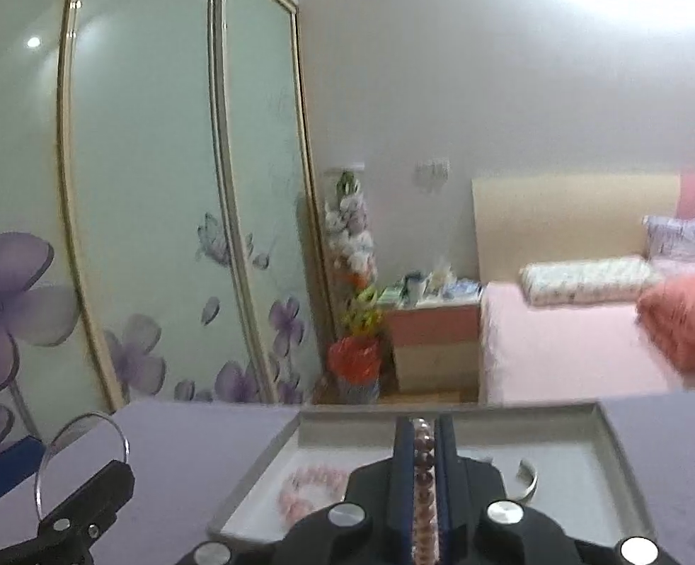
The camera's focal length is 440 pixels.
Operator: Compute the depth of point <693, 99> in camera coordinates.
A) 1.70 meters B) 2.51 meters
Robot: A) 1.70 meters
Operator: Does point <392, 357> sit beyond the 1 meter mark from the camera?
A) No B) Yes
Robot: B) Yes
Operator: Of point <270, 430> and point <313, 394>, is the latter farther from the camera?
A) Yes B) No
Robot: A) Yes
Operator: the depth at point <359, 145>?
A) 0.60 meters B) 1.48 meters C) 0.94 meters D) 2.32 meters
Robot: D) 2.32 meters
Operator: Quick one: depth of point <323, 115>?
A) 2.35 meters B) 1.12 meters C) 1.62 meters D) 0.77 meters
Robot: A) 2.35 meters
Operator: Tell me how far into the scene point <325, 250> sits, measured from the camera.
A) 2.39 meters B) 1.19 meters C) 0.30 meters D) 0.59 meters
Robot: A) 2.39 meters
